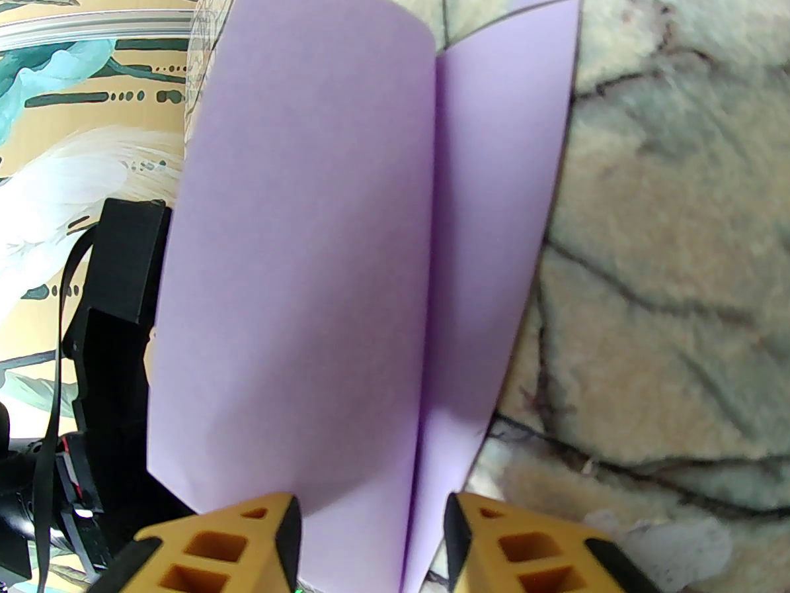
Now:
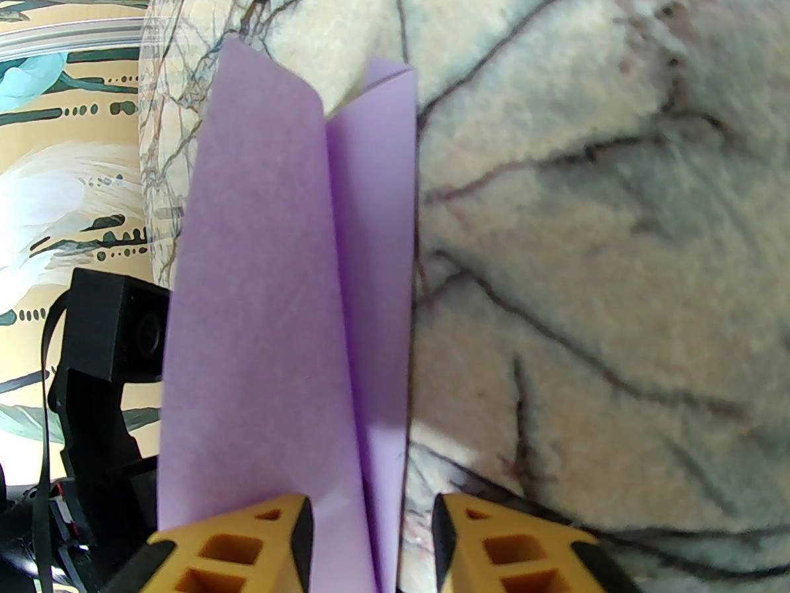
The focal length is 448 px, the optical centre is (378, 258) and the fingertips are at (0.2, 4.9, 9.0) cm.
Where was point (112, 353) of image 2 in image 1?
[142, 292]
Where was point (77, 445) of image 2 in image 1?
[91, 393]
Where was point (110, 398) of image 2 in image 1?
[134, 344]
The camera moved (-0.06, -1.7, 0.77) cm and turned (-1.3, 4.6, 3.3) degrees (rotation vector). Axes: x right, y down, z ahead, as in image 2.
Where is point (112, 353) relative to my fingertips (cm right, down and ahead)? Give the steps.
In image 1: (142, 292)
Lens distortion: too large to triangulate
Depth by eye ≈ 13.7 cm
Right of the camera ≈ -9.7 cm
Down from the camera ≈ 3.4 cm
Offset = (right, down, depth) − fingertips = (-9.7, 3.4, 13.7) − (0.2, 4.9, 9.0) = (-9.9, -1.5, 4.7) cm
Would closing now pinch that exact spot? no
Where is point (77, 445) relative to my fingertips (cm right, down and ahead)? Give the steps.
In image 1: (91, 393)
Lens distortion: too large to triangulate
Depth by eye ≈ 13.0 cm
Right of the camera ≈ -11.8 cm
Down from the camera ≈ 7.3 cm
Offset = (right, down, depth) − fingertips = (-11.8, 7.3, 13.0) − (0.2, 4.9, 9.0) = (-12.0, 2.4, 4.0) cm
Would closing now pinch that exact spot? no
